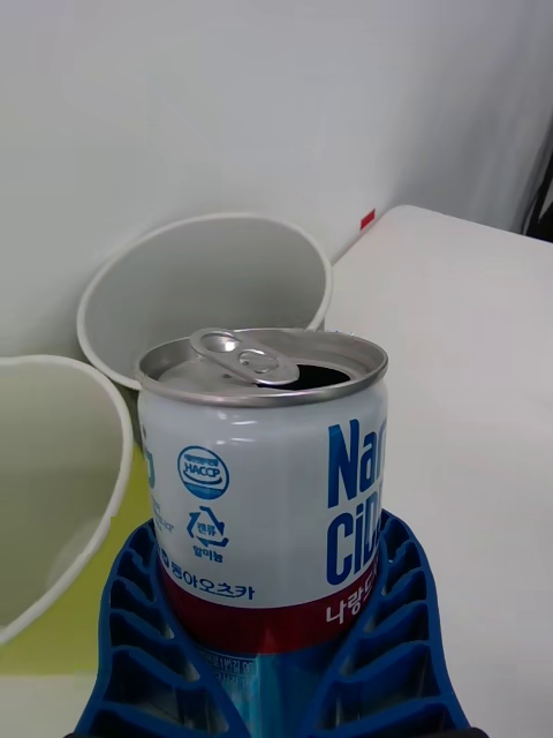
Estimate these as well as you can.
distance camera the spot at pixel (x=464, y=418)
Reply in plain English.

The spot at pixel (x=464, y=418) sits 20.2 inches from the camera.

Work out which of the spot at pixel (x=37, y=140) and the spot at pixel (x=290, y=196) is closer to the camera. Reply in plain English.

Of the spot at pixel (x=290, y=196) and the spot at pixel (x=37, y=140), the one nearer the lens is the spot at pixel (x=37, y=140).

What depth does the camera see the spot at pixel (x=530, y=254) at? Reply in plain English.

The spot at pixel (x=530, y=254) appears at a camera distance of 26.3 inches.

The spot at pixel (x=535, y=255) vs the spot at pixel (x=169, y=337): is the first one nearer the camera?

nope

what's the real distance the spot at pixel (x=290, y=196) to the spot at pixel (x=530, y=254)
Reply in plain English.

From the spot at pixel (x=290, y=196) to the spot at pixel (x=530, y=254) it is 14.8 inches.

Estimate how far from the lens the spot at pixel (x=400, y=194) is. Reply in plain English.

The scene depth at the spot at pixel (x=400, y=194) is 31.0 inches.

